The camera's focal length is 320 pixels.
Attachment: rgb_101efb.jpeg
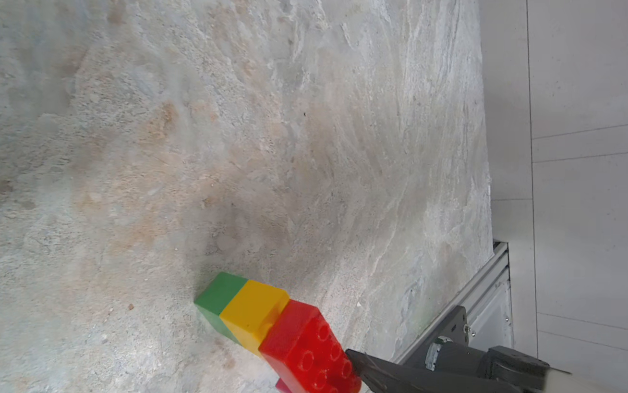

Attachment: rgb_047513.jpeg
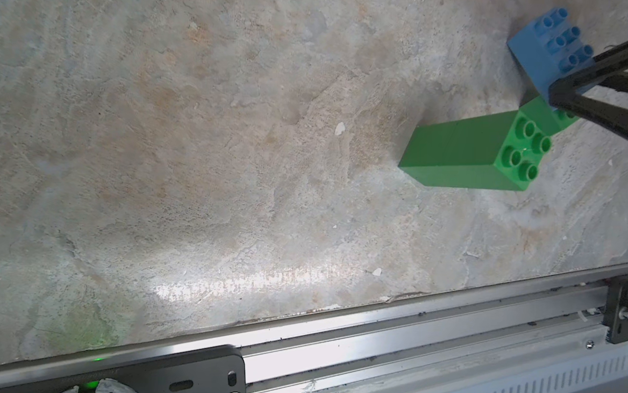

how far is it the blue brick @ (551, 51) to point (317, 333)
268 millimetres

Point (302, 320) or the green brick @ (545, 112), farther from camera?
the green brick @ (545, 112)

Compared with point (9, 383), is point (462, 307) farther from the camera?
yes

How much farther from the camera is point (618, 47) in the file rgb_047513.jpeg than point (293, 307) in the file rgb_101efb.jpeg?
101 millimetres

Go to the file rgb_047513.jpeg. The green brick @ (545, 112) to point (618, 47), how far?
50 millimetres

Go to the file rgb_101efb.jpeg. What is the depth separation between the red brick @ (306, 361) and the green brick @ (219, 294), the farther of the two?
51 millimetres

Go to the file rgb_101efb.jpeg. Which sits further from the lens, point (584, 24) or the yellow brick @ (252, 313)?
point (584, 24)

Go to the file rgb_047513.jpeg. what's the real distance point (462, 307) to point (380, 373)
99 millimetres

